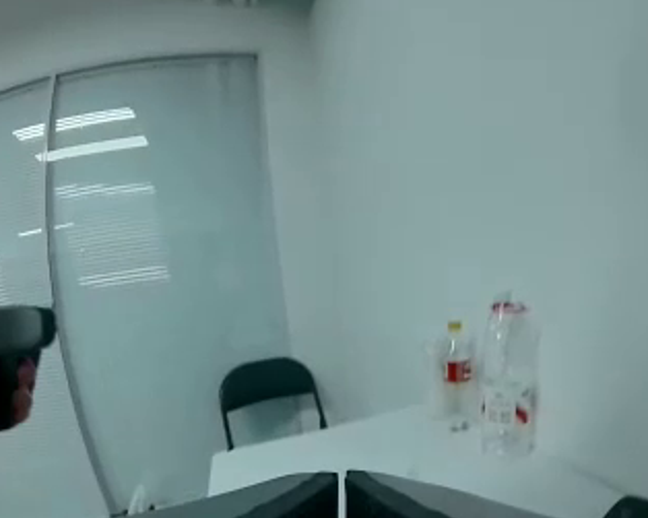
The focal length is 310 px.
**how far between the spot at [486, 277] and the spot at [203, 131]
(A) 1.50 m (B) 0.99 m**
A

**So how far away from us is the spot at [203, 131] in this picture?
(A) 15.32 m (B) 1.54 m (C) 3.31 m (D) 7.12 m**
B

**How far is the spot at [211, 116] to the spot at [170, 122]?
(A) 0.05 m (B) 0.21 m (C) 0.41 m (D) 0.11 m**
B

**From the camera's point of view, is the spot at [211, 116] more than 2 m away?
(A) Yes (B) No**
B

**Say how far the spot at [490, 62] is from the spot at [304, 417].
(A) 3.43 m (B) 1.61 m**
B

